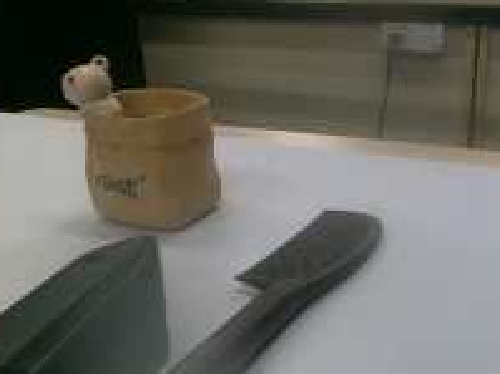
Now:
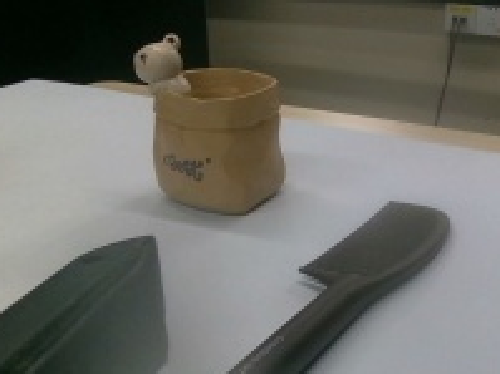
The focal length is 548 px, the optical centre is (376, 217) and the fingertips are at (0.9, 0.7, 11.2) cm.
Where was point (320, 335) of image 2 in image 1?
[256, 335]
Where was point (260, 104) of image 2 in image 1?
[191, 121]
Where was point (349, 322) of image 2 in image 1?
[285, 323]
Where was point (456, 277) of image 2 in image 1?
[389, 277]
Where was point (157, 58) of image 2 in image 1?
[85, 81]
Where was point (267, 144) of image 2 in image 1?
[201, 160]
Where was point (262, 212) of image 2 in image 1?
[200, 226]
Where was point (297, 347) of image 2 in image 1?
[234, 348]
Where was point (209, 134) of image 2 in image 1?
[142, 152]
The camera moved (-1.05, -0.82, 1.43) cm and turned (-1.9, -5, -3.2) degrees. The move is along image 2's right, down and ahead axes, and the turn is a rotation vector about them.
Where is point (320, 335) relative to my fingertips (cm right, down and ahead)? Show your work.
In image 1: (256, 335)
Lens distortion: small
With the camera's turn undone = (256, 335) rotated by (1.9, 5, 3.2) degrees = (300, 309)
Disparity in y = 309 - 335 = -26 px
Pixels from centre = 309 - 217 = 92 px
Depth = (focal length * move down - pixels from centre * move ahead) / disparity = (548 * (-0.82) - 92 * 1.43) / (-26) = (-449.36 - 131.56) / (-26) = -580.92 / (-26) = 22.3 cm
Right of the camera = (x - centre x) * depth / focal length = (320 - 376) * 22.3 / 548 = -2.3 cm
Down from the camera = (y - centre y) * depth / focal length = (335 - 217) * 22.3 / 548 = 4.8 cm
From the fingertips = (right, down, depth) - fingertips = (-2.3, 4.8, 22.3) - (0.9, 0.7, 11.2) = (-3.2, 4.1, 11.1) cm
Would the fingertips close on that exact spot? no
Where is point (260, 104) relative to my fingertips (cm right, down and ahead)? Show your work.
In image 1: (191, 121)
Lens distortion: small
With the camera's turn undone = (191, 121) rotated by (1.9, 5, 3.2) degrees = (248, 96)
Disparity in x = 248 - 260 = -12 px
Pixels from centre = 248 - 376 = -128 px
Depth = (focal length * move right - pixels from centre * move ahead) / disparity = (548 * (-1.05) - (-128) * 1.43) / (-12) = (-575.4 - (-183.04)) / (-12) = -392.36 / (-12) = 32.7 cm
Right of the camera = (x - centre x) * depth / focal length = (260 - 376) * 32.7 / 548 = -6.9 cm
Down from the camera = (y - centre y) * depth / focal length = (104 - 217) * 32.7 / 548 = -6.7 cm
From the fingertips = (right, down, depth) - fingertips = (-6.9, -6.7, 32.7) - (0.9, 0.7, 11.2) = (-7.8, -7.4, 21.5) cm
Would the fingertips close on that exact spot? no
